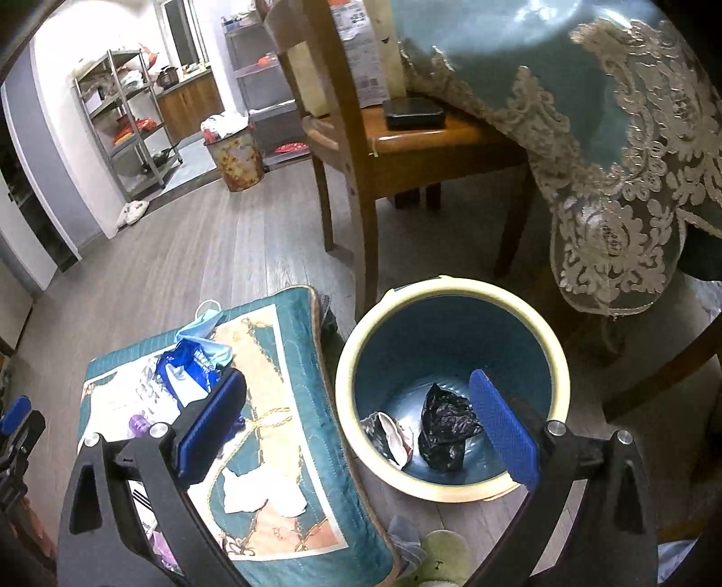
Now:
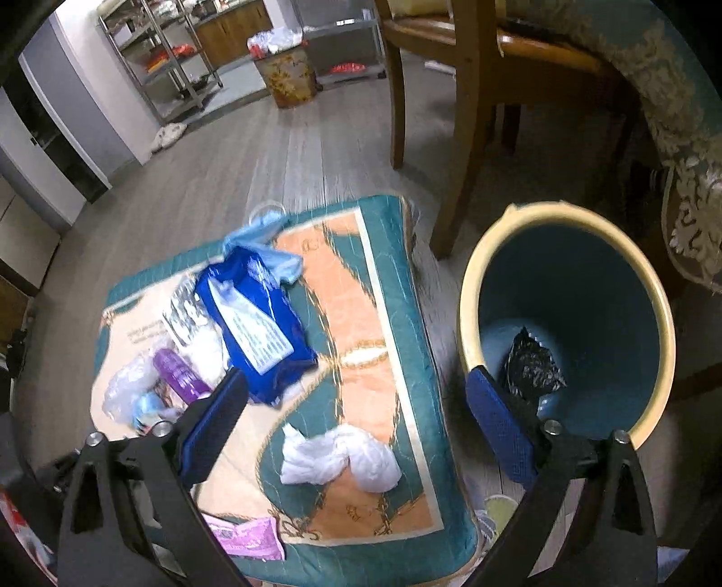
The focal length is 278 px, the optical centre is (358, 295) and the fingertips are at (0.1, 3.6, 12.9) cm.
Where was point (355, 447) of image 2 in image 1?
[272, 483]
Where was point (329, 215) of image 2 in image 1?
[252, 310]
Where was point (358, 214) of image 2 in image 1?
[273, 309]
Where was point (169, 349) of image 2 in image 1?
[140, 415]
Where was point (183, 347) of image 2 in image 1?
[151, 415]
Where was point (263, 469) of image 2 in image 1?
[212, 502]
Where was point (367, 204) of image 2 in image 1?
[280, 299]
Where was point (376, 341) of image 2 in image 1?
[283, 407]
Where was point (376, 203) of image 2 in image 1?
[286, 298]
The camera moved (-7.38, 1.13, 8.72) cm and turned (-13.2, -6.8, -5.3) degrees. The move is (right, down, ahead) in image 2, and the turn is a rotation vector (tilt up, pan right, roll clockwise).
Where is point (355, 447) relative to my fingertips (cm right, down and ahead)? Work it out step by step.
Same point in image 1: (272, 483)
Lens distortion: too large to triangulate
Depth by eye ≈ 18.7 cm
Right of the camera ≈ -0.2 cm
Down from the camera ≈ 11.4 cm
Offset = (right, down, depth) - fingertips = (-0.2, 11.4, 18.7) - (0.1, 3.6, 12.9) = (-0.3, 7.8, 5.8) cm
Would the fingertips close on that exact spot? no
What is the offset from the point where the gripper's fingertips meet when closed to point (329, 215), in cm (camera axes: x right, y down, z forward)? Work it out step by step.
Same point in image 1: (252, 310)
Lens distortion: too large to triangulate
Depth by eye ≈ 31.4 cm
Right of the camera ≈ -3.4 cm
Down from the camera ≈ -9.4 cm
Offset = (right, down, depth) - fingertips = (-3.4, -9.4, 31.4) - (0.1, 3.6, 12.9) = (-3.5, -13.0, 18.5) cm
Would the fingertips close on that exact spot? no
